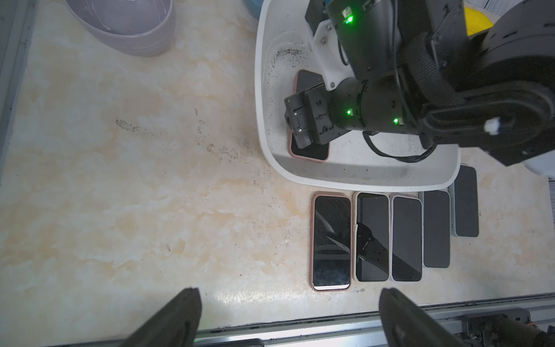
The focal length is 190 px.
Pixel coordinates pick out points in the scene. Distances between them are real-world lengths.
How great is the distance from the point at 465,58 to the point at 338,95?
0.105 metres

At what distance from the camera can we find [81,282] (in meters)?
0.239

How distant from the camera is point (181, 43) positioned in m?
0.300

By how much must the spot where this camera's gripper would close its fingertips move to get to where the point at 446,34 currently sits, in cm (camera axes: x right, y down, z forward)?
(11.0, -14.2, 3.5)

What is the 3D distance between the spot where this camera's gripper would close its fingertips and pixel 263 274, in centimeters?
22.3

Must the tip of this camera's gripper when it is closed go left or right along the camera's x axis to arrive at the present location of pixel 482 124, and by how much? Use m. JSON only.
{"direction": "right", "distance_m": 0.130}

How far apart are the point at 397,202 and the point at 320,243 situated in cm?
17.2

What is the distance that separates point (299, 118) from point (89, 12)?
11.24 inches

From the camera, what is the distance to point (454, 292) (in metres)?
0.391

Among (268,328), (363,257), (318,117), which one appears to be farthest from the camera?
(363,257)

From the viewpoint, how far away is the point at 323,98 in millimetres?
233

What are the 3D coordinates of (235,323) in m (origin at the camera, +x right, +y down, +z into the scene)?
(-0.069, 0.193, 0.281)

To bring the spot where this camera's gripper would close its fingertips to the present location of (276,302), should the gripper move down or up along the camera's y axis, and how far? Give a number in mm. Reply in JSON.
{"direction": "down", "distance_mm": 126}

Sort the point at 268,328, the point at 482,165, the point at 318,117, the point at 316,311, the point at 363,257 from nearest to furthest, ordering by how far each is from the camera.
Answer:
the point at 318,117
the point at 268,328
the point at 316,311
the point at 363,257
the point at 482,165

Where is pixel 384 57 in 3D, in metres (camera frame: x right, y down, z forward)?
(0.076, -0.087, 0.145)

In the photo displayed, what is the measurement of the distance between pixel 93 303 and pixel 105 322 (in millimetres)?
27

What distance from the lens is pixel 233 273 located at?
288 millimetres

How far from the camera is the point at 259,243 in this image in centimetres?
30.2

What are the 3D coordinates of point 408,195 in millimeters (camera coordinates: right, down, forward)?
(250, 28, 384)

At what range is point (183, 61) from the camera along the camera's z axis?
0.979 ft

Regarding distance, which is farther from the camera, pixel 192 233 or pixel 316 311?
pixel 316 311

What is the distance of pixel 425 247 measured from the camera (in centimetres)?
37.6

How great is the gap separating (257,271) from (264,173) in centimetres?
14.2

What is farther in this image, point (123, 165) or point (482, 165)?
point (482, 165)

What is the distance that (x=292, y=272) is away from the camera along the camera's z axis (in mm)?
312

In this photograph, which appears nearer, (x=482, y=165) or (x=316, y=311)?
(x=316, y=311)

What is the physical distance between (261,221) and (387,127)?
8.30 inches
